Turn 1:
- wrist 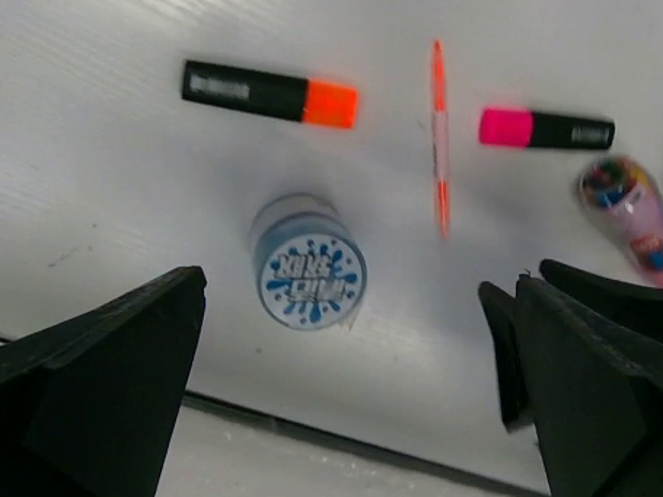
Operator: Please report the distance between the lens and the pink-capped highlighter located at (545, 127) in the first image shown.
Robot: 38.2 cm
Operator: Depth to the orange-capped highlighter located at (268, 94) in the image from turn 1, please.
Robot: 34.1 cm
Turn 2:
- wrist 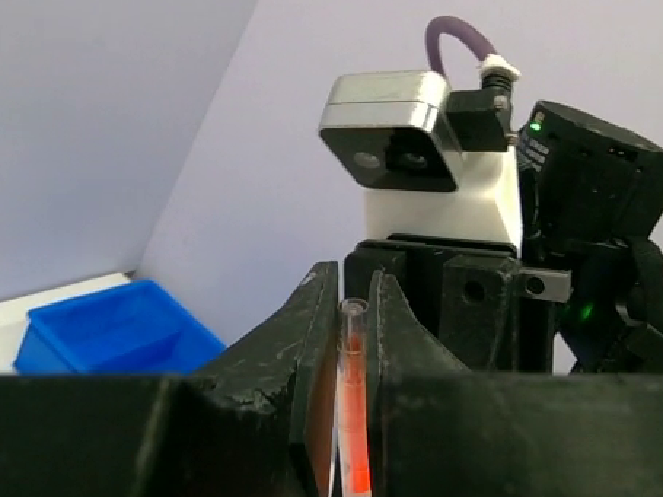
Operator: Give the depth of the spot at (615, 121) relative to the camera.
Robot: 64.3 cm
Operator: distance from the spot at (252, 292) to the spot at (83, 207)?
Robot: 27.5 cm
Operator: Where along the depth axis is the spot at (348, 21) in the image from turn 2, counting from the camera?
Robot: 78.4 cm
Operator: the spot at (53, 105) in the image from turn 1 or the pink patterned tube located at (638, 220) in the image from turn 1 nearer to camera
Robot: the spot at (53, 105) in the image from turn 1
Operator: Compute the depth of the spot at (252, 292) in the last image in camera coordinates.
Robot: 92.6 cm
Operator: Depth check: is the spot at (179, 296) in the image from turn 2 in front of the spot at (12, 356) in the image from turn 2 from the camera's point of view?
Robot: no
